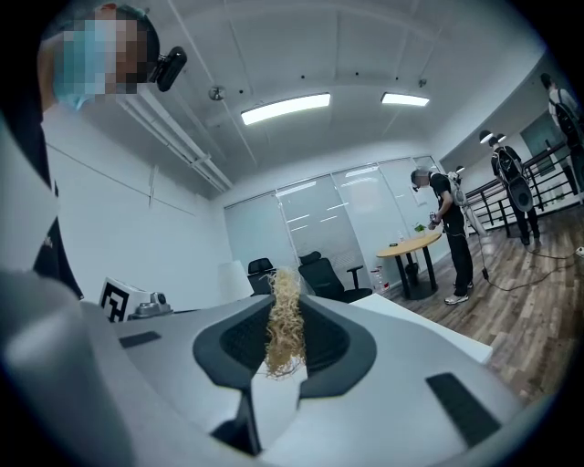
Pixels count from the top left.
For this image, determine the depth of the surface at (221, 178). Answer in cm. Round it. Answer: Approx. 228 centimeters.
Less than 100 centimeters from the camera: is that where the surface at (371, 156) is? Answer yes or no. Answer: No.
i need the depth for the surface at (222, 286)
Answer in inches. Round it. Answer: Approx. 22 inches.
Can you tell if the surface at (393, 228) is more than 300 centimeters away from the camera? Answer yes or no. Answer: No.
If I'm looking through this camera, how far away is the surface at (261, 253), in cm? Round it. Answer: Approx. 233 centimeters.
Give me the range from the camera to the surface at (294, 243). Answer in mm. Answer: Approx. 2301 millimeters.
